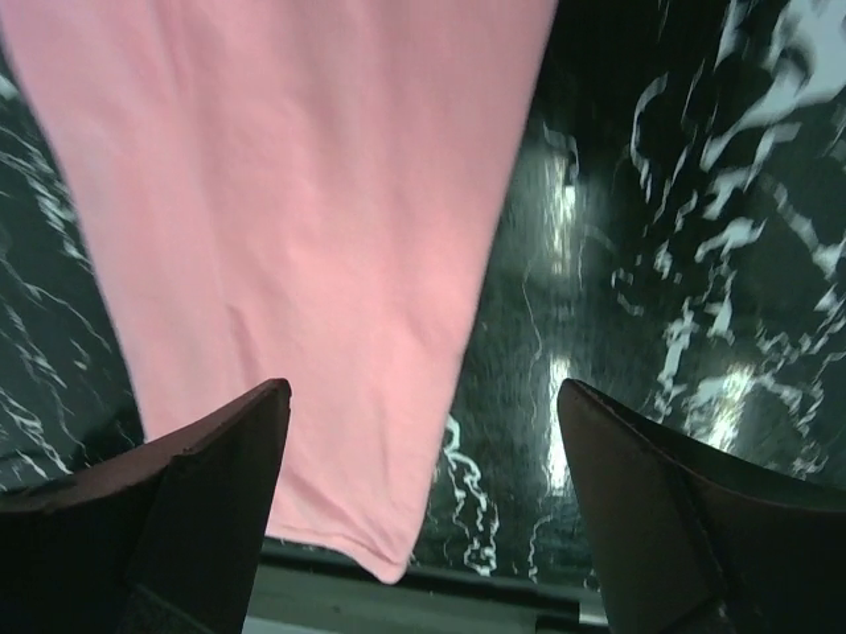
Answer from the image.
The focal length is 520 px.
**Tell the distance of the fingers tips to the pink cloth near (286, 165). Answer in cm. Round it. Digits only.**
10

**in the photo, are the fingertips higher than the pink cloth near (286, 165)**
no

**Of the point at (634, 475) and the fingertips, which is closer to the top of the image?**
the fingertips

